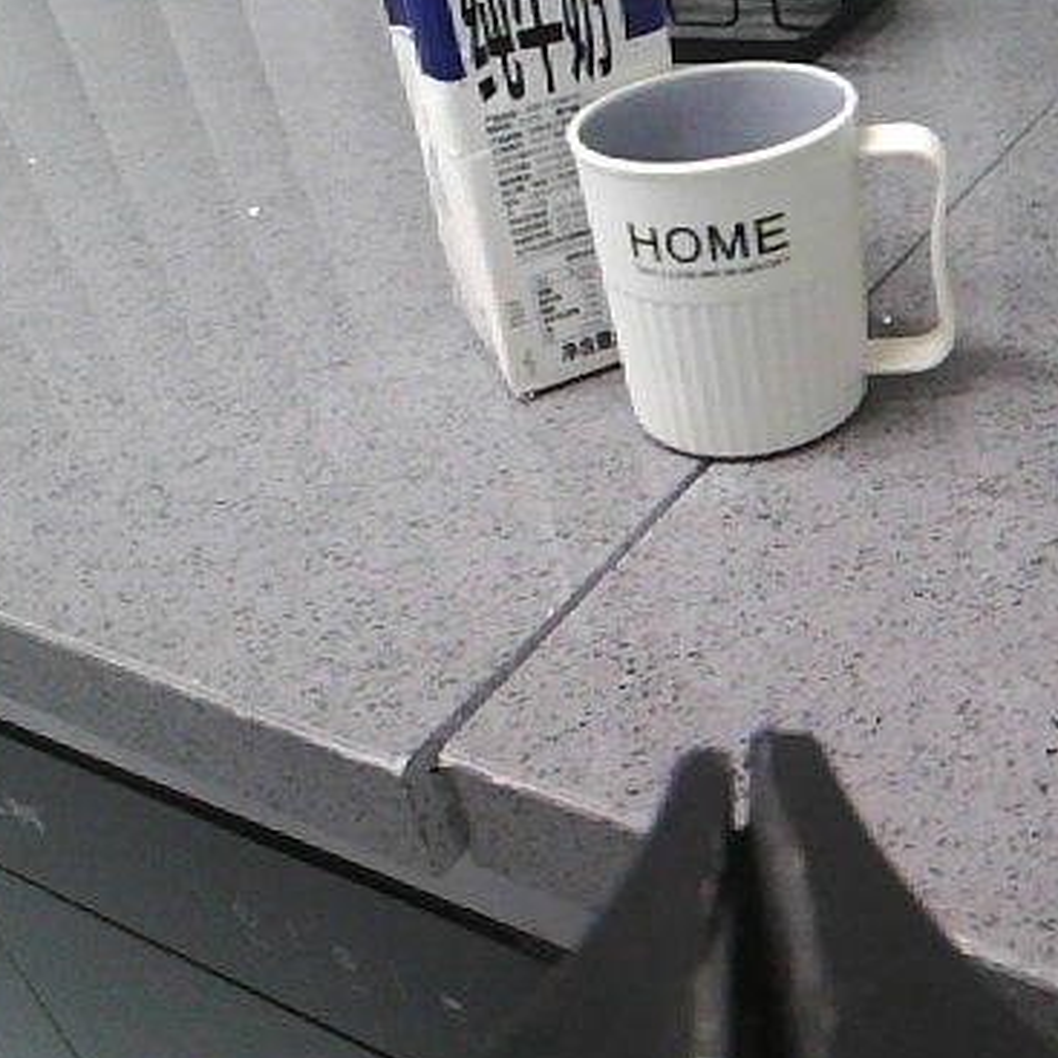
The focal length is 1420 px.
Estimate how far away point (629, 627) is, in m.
0.371
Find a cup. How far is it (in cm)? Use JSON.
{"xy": [716, 168], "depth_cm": 36.6}
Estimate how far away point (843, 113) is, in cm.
38.5
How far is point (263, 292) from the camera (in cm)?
58.1
